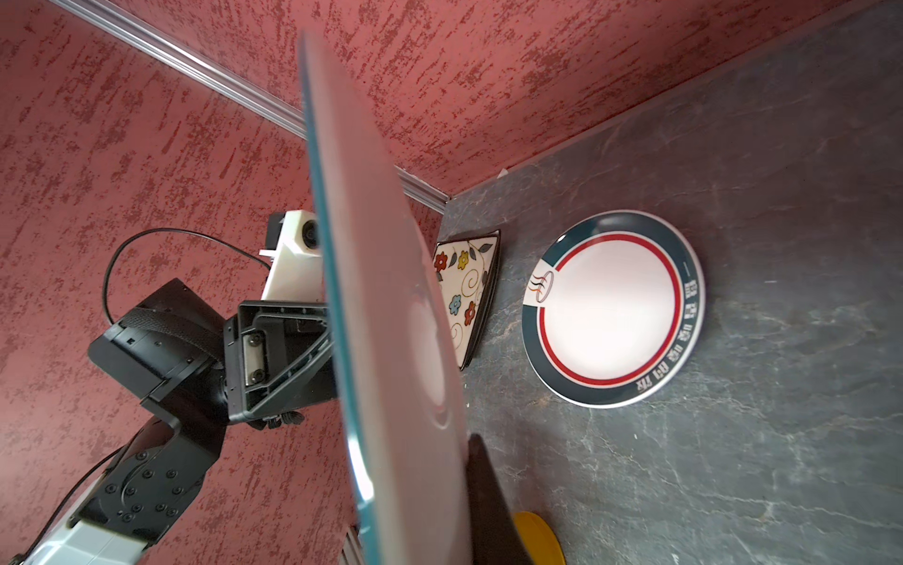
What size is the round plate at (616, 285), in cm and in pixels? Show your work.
True size ≈ 19.7 cm
Edges: (613, 211), (613, 407)
Size in pixels = 407 − 211 = 196 px
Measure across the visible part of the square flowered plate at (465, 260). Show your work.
True size ≈ 21.6 cm
Edges: (466, 238), (466, 365)
Size in pixels = 365 − 238 = 127 px
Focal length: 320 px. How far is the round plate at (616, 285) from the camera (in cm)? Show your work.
Depth = focal length × true size / size in pixels = 320 × 19.7 / 196 = 32.2 cm
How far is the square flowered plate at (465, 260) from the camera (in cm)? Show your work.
Depth = focal length × true size / size in pixels = 320 × 21.6 / 127 = 54.4 cm
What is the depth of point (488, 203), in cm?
62.3
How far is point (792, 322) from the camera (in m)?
0.229
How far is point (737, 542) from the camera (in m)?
0.218
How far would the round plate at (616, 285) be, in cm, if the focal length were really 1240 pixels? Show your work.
Depth = focal length × true size / size in pixels = 1240 × 19.7 / 196 = 124.6 cm
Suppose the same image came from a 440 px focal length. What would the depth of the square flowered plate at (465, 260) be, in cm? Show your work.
Depth = focal length × true size / size in pixels = 440 × 21.6 / 127 = 74.8 cm
